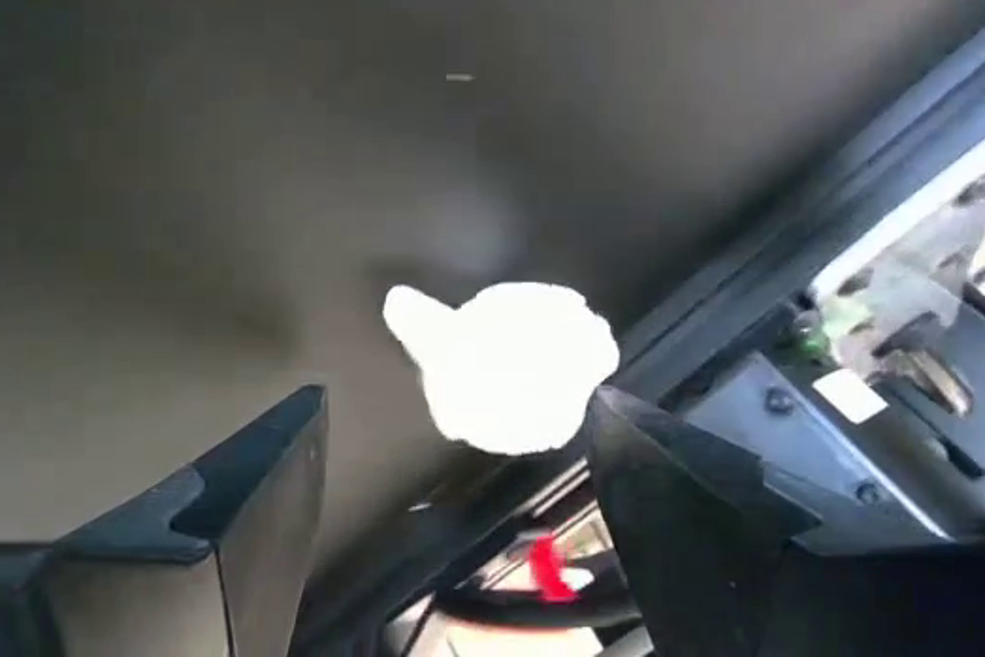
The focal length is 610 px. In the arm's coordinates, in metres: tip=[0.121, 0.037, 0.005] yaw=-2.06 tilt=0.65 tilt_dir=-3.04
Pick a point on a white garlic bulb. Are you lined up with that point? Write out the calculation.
White garlic bulb: pixel (505, 364)
Spot straight below the gripper: (432, 344)
Offset right in the picture ≈ 0.014 m
Offset up in the picture ≈ -0.007 m
Picture right, in the arm's axes = (cos(yaw), sin(yaw)) = (cos(-2.06), sin(-2.06)) = (-0.470, -0.883)
Picture up, in the arm's axes = (-sin(yaw), cos(yaw)) = (0.883, -0.470)
Move = offset right × picture right + offset up × picture up = 0.014 × (-0.470, -0.883) + (-0.007) × (0.883, -0.470) = (-0.013, -0.009) m
New position = tip + move = (0.121, 0.037) + (-0.013, -0.009) = (0.108, 0.028) m
Distance to move = √((-0.013)² + (-0.009)²) = 0.016 m
Lined up (within 0.02 m)? 0.016 < 0.02, so yes
